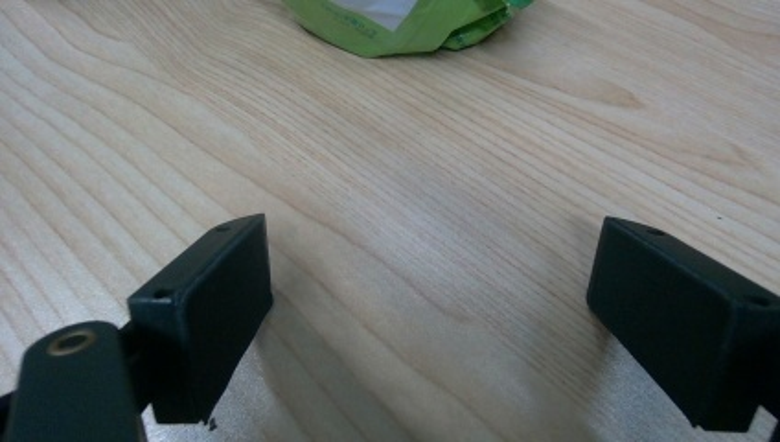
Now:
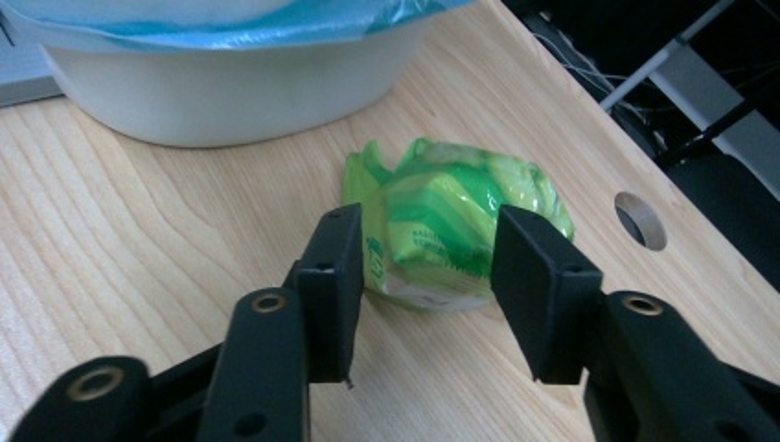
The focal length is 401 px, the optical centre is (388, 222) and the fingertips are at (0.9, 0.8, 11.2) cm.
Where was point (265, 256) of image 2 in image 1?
[183, 51]
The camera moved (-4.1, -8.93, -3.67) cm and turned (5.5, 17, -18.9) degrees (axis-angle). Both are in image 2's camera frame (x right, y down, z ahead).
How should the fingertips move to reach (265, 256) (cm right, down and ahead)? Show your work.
Same point in image 1: (183, 51)
Lens distortion: small
Without the rotation = (183, 51) rotated by (-5.5, -17, 18.9) degrees = (97, -20)
Parallax in y = -20 - 256 = -276 px
Pixels from centre = -20 - 222 = -242 px
Depth = (focal length * move down - pixels from centre * move ahead) / parallax = (401 * (-8.93) - (-242) * (-3.67)) / (-276) = (-3580.93 - 888.14) / (-276) = -4469.07 / (-276) = 16.2 cm
Right of the camera = (x - centre x) * depth / focal length = (265 - 388) * 16.2 / 401 = -5.0 cm
Down from the camera = (y - centre y) * depth / focal length = (256 - 222) * 16.2 / 401 = 1.4 cm
Offset = (right, down, depth) - fingertips = (-5.0, 1.4, 16.2) - (0.9, 0.8, 11.2) = (-5.9, 0.6, 5.0) cm
If I closed now, would that point be between the fingertips? no
